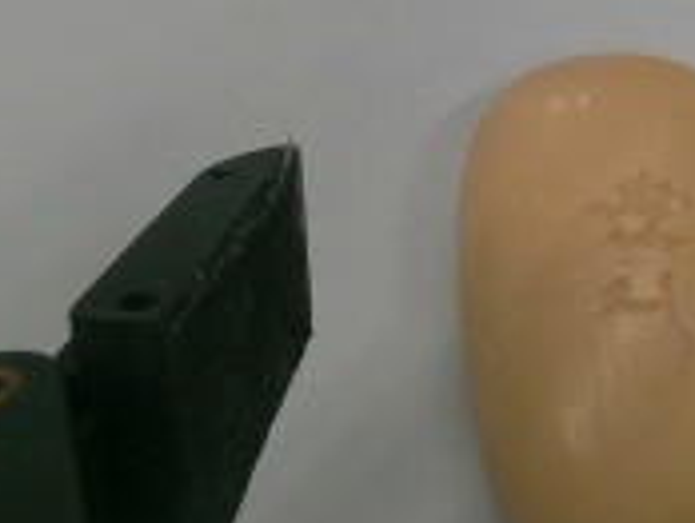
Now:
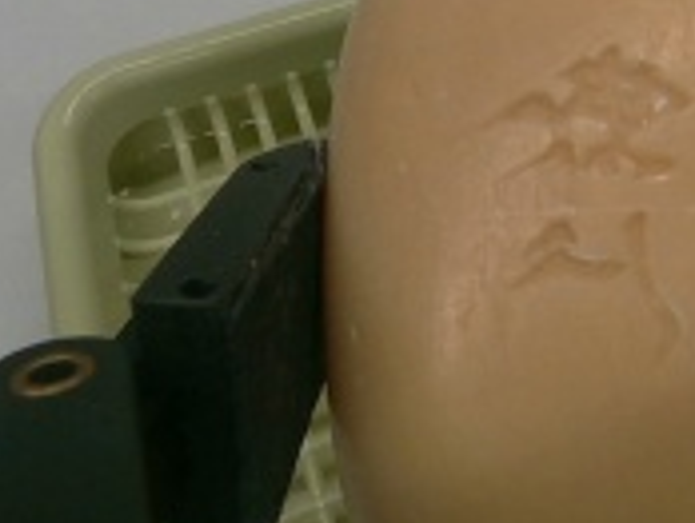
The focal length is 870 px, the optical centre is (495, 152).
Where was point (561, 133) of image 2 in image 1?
moved
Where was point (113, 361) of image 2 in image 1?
on the gripper
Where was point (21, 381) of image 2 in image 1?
on the gripper
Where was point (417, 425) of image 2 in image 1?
moved
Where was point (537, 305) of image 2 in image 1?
moved
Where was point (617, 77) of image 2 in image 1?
moved
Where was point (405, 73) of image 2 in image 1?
moved
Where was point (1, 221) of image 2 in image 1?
out of view
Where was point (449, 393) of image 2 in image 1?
moved
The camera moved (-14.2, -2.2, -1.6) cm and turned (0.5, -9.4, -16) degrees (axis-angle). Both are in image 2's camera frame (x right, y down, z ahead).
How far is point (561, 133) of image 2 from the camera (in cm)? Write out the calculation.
Same point in image 1: it moved, so can't triangulate
Depth: about 7.8 cm
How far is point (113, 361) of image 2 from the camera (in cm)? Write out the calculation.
Same point in image 1: it moves with the camera, so can't triangulate
Depth: about 6.7 cm
